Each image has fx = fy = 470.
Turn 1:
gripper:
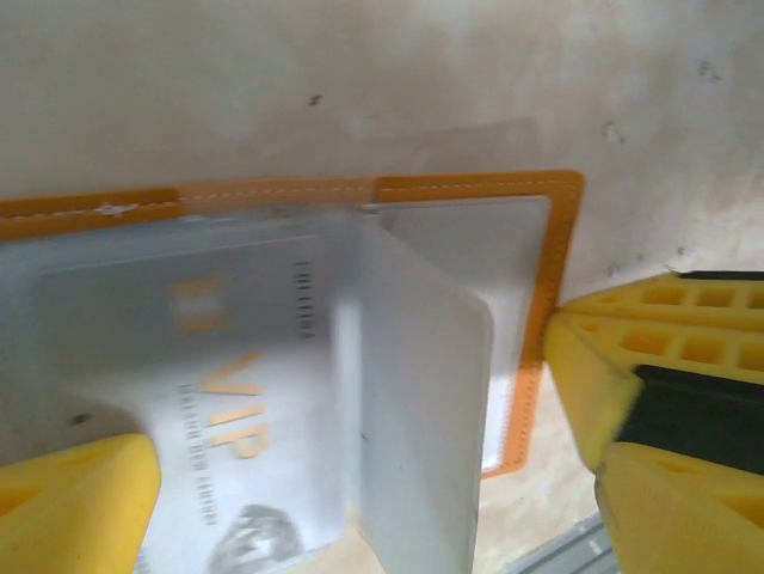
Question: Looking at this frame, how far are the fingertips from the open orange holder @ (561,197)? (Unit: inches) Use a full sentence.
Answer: The distance separating the open orange holder @ (561,197) from the fingertips is 3.6in.

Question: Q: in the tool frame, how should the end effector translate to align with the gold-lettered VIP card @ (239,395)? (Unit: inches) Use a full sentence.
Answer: Lining up the fingers on the gold-lettered VIP card @ (239,395) means moving them 1.2in left and 0.2in up.

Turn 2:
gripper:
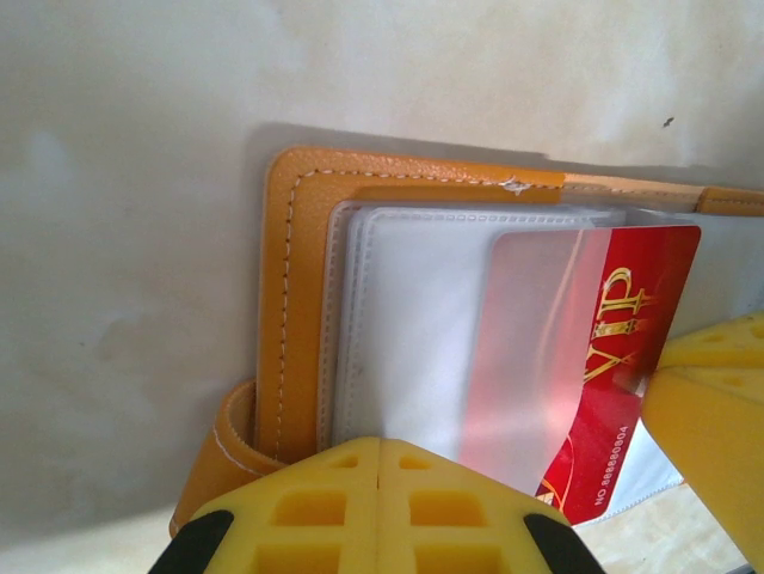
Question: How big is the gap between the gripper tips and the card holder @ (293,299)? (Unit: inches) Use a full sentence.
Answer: From the end effector fingertips to the card holder @ (293,299) it is 1.6in.

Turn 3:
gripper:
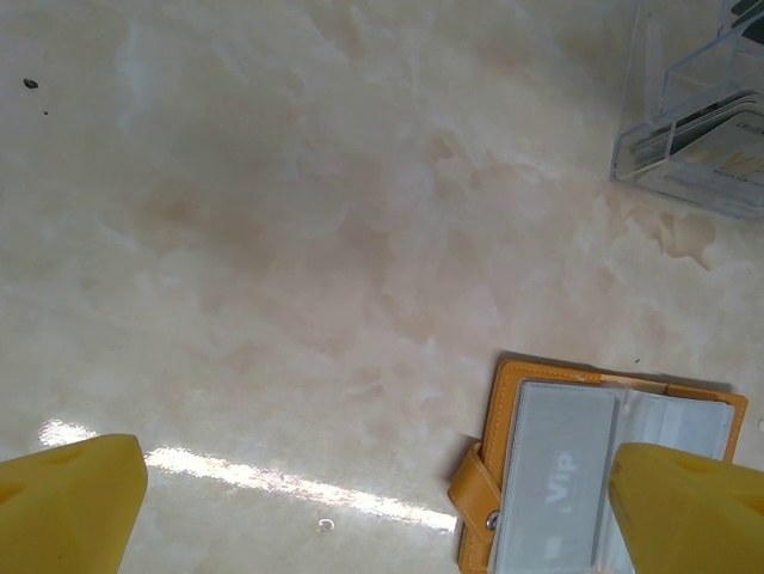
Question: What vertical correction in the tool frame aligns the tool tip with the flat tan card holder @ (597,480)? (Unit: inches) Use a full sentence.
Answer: The up/down move of the end effector in its own frame that lines it up with the flat tan card holder @ (597,480) is 4.4in down.

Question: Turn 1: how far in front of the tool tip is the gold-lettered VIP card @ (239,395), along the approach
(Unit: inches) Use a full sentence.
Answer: Projected onto the approach axis, the distance from the fingertips to the gold-lettered VIP card @ (239,395) comes to 0.5in.

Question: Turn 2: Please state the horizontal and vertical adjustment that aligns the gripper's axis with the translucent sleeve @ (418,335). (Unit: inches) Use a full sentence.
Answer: The in-plane displacement between the gripper axis and the translucent sleeve @ (418,335) amounts to 0.3in right and 1.1in up.

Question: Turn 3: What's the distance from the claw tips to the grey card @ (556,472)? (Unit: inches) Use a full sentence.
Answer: The straight-line distance between the gripper tips and the grey card @ (556,472) is 6.4in.

